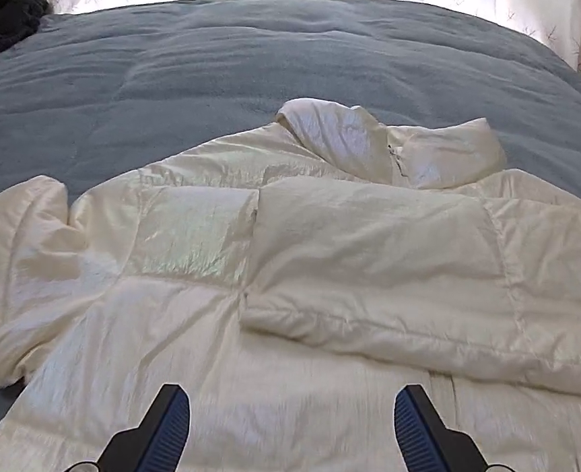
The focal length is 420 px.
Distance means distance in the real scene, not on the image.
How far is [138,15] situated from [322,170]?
86.8cm

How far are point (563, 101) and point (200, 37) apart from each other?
2.238ft

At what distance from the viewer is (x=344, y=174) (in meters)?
0.36

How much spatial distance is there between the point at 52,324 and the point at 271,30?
726mm

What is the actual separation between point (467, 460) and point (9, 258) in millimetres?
291

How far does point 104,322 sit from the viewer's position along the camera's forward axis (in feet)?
0.76

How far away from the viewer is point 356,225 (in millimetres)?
280

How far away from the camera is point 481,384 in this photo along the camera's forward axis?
0.724 ft

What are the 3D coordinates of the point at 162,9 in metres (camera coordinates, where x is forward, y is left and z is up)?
(0.950, 0.331, 0.613)

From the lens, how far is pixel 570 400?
0.21 meters

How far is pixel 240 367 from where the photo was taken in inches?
8.66

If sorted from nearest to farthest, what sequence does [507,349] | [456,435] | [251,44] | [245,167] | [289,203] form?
[456,435] → [507,349] → [289,203] → [245,167] → [251,44]

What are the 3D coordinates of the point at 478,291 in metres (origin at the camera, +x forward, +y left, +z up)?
(0.253, -0.124, -0.034)

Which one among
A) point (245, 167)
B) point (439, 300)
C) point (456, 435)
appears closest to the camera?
point (456, 435)

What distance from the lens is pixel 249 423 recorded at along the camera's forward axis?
0.635 feet

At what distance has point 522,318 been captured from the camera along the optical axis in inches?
9.33

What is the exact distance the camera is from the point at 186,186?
13.41 inches

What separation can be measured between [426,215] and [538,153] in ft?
1.01

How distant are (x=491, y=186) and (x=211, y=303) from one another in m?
0.28

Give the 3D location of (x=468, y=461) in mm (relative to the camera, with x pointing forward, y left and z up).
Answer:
(74, -39, -47)

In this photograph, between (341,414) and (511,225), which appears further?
(511,225)

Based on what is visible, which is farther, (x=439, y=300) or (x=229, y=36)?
(x=229, y=36)

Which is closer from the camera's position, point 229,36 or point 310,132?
point 310,132
